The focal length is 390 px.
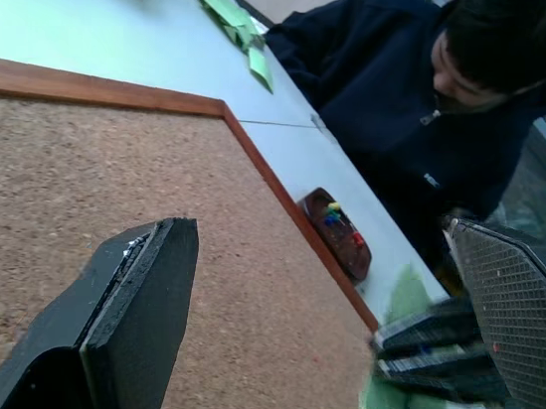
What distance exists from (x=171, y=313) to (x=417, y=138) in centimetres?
64.0

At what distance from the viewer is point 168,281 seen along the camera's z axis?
81 millimetres

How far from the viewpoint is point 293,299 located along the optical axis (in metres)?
0.233

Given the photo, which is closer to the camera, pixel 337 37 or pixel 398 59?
pixel 398 59

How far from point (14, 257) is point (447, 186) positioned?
665mm

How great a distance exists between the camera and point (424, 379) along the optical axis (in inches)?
4.32

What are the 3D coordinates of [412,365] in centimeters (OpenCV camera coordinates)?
(4.0, 4.7, 11.0)

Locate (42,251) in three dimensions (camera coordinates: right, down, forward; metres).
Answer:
(-0.077, 0.016, 0.130)

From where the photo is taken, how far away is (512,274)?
7.7cm

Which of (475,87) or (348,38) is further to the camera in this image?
(348,38)

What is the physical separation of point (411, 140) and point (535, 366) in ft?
2.060

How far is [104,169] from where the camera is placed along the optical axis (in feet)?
0.574

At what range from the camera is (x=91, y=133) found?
183mm

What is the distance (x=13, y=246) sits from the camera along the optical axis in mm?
124

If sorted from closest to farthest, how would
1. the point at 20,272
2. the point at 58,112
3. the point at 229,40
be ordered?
the point at 20,272, the point at 58,112, the point at 229,40

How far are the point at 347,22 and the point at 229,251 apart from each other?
2.100ft

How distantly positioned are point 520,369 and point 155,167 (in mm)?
178

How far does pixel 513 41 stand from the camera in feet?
1.519

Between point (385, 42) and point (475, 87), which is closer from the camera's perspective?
point (475, 87)

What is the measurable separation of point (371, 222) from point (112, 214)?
1.427ft

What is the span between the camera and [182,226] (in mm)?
97

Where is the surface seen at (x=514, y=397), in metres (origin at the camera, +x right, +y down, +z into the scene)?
(0.046, 0.037, 0.073)

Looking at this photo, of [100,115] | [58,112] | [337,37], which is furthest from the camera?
[337,37]
